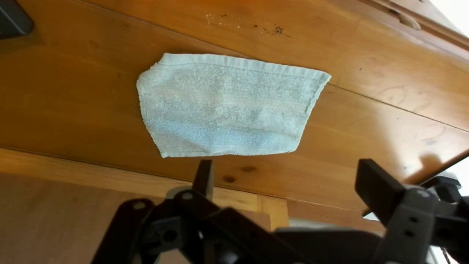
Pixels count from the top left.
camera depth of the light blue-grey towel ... 37.9cm
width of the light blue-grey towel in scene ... 24.4cm
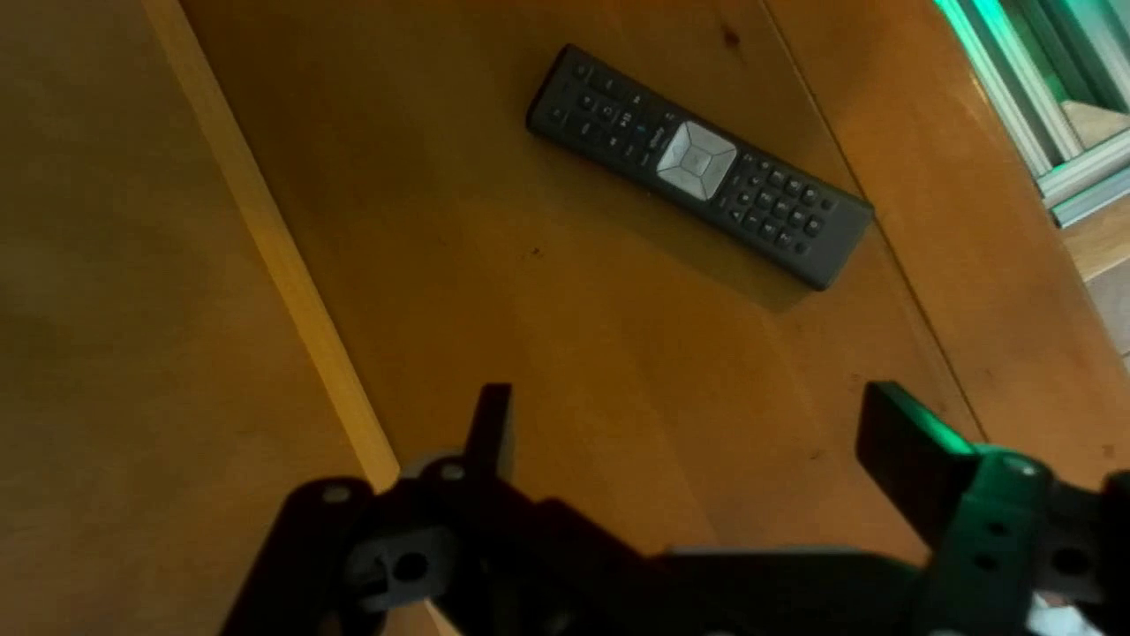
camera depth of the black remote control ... 34.7cm
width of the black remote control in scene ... 4.6cm
